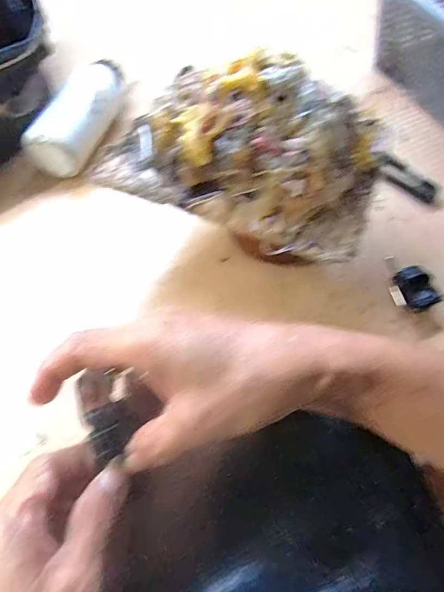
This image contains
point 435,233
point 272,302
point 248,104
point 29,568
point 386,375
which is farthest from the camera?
point 435,233

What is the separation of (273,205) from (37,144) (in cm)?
20.8

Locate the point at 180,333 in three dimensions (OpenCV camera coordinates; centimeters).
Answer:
(-1.7, 1.6, 17.7)

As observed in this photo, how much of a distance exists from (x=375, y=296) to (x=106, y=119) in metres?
0.26

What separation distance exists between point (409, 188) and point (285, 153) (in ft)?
0.57

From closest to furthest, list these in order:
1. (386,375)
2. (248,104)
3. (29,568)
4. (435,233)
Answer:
1. (29,568)
2. (386,375)
3. (248,104)
4. (435,233)

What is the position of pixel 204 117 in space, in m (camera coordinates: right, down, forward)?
(-0.009, -0.093, 0.223)

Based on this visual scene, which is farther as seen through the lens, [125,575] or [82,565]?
[125,575]

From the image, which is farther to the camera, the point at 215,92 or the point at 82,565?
the point at 215,92

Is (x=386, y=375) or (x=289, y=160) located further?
(x=289, y=160)

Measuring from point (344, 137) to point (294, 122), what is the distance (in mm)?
32

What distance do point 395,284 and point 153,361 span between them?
7.98 inches

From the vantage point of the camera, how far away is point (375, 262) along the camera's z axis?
1.051ft

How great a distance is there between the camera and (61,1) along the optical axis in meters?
0.48

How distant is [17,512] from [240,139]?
0.20 meters

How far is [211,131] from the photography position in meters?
0.22

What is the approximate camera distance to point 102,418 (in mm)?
204

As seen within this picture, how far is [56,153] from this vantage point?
13.17 inches

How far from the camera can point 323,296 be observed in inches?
12.11

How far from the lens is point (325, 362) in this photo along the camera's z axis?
0.18 m

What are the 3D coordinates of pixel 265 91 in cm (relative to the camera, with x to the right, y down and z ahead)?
(2.2, -10.4, 21.8)

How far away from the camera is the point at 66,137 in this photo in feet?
1.08

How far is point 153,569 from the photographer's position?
23.2 cm
